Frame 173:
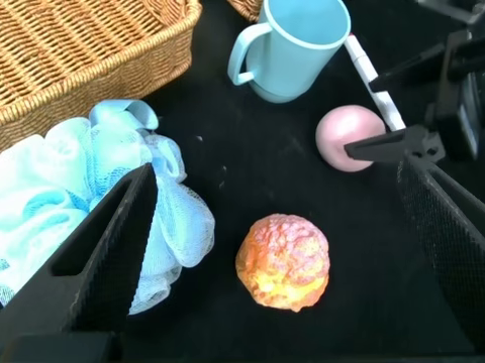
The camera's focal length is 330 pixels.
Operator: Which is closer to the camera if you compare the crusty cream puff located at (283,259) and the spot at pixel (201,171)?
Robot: the crusty cream puff located at (283,259)
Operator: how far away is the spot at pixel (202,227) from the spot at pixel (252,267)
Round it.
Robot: about 0.07 metres
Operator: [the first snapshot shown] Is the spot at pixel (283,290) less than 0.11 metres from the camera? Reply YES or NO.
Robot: NO
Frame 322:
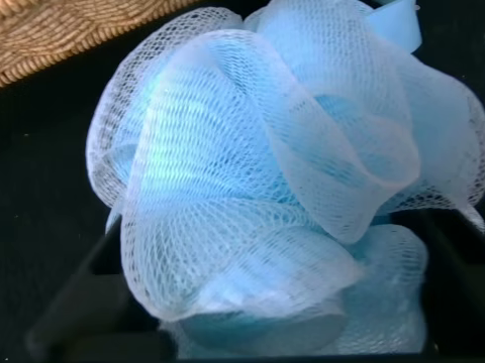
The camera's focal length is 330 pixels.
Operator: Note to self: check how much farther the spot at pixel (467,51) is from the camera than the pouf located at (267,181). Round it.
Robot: about 0.07 metres
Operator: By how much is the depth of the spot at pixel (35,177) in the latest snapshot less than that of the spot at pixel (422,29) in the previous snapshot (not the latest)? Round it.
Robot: 0.29 metres
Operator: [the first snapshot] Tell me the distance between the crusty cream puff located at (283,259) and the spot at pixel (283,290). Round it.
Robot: about 0.03 metres
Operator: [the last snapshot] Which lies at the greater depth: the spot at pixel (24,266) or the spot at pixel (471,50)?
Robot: the spot at pixel (24,266)
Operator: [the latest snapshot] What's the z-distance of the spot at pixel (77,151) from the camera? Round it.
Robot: about 0.16 metres
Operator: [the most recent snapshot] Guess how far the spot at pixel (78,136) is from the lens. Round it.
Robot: about 0.16 metres
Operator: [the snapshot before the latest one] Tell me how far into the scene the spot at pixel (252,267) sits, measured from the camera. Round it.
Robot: about 0.25 metres
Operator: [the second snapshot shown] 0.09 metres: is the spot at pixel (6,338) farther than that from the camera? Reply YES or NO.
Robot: YES
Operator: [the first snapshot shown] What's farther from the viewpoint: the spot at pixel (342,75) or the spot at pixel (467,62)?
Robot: the spot at pixel (342,75)
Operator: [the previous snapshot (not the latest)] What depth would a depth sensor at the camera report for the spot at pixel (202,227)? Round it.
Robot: about 0.20 metres
